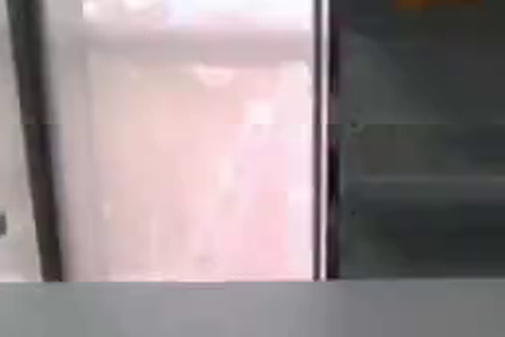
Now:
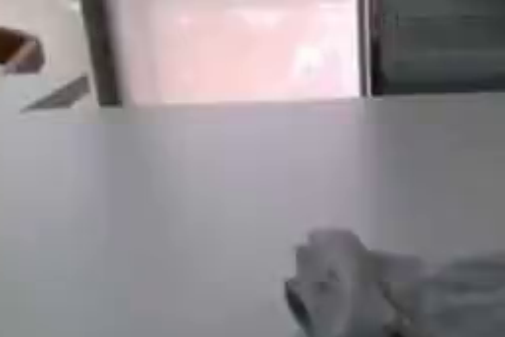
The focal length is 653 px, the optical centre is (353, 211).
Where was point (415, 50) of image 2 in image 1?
[375, 172]
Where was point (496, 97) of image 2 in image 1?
[476, 289]
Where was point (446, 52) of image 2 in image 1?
[407, 175]
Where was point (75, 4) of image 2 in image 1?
[12, 89]
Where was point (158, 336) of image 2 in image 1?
out of view
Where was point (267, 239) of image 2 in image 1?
out of view
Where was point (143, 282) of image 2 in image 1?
out of view
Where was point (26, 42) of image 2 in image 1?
out of view
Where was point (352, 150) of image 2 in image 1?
out of view
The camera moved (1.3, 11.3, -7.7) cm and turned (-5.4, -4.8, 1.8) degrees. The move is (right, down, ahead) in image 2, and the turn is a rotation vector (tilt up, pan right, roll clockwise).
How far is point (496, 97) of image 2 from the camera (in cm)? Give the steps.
Same point in image 1: (476, 289)
Lens distortion: small
Without the rotation = (476, 289) rotated by (5.4, 4.8, -1.8) degrees = (534, 223)
Disparity in y = 223 - 97 = 126 px
Pixels from centre = 223 - 211 = 12 px
Depth = (focal length * move down - pixels from centre * move ahead) / disparity = (653 * 11.3 - 12 * (-7.7)) / 126 = (7378.9 - (-92.4)) / 126 = 7471.3 / 126 = 59.3 cm
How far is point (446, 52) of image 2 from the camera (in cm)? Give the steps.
Same point in image 1: (407, 175)
Lens distortion: small
Without the rotation = (407, 175) rotated by (5.4, 4.8, -1.8) degrees = (461, 109)
Disparity in y = 109 - 52 = 57 px
Pixels from centre = 109 - 211 = -102 px
Depth = (focal length * move down - pixels from centre * move ahead) / disparity = (653 * 11.3 - (-102) * (-7.7)) / 57 = (7378.9 - 785.4) / 57 = 6593.5 / 57 = 115.7 cm
